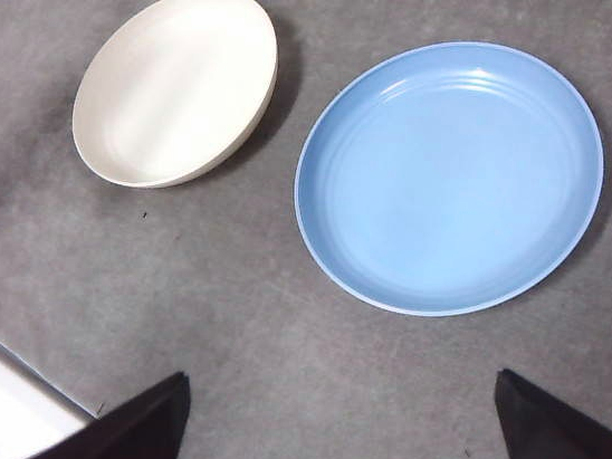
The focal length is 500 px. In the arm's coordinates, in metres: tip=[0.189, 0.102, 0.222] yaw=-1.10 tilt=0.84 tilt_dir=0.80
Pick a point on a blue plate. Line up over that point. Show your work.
Blue plate: at (449, 181)
Spot straight below the gripper: (457, 448)
Gap right in the picture ≈ 0.011 m
Gap up in the picture ≈ 0.174 m
Picture right, in the arm's axes = (cos(yaw), sin(yaw)) = (cos(-1.10), sin(-1.10)) = (0.454, -0.891)
Picture up, in the arm's axes = (-sin(yaw), cos(yaw)) = (0.891, 0.454)
Move = gap right × picture right + gap up × picture up = 0.011 × (0.454, -0.891) + 0.174 × (0.891, 0.454) = (0.160, 0.069) m
New position = tip + move = (0.189, 0.102) + (0.160, 0.069) = (0.349, 0.171) m
Length of the move = √(0.160² + 0.069²) = 0.174 m
Lined up already (within 0.02 m)? 0.174 ≥ 0.02, so no
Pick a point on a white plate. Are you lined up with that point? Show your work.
White plate: at (175, 89)
Spot straight below the gripper: (457, 448)
Gap right in the picture ≈ -0.223 m
Gap up in the picture ≈ 0.307 m
Picture right, in the arm's axes = (cos(yaw), sin(yaw)) = (cos(-1.10), sin(-1.10)) = (0.454, -0.891)
Picture up, in the arm's axes = (-sin(yaw), cos(yaw)) = (0.891, 0.454)
Move = gap right × picture right + gap up × picture up = -0.223 × (0.454, -0.891) + 0.307 × (0.891, 0.454) = (0.172, 0.338) m
New position = tip + move = (0.189, 0.102) + (0.172, 0.338) = (0.361, 0.440) m
Length of the move = √(0.172² + 0.338²) = 0.379 m
Lined up (within 0.02 m)? 0.379 ≥ 0.02, so no
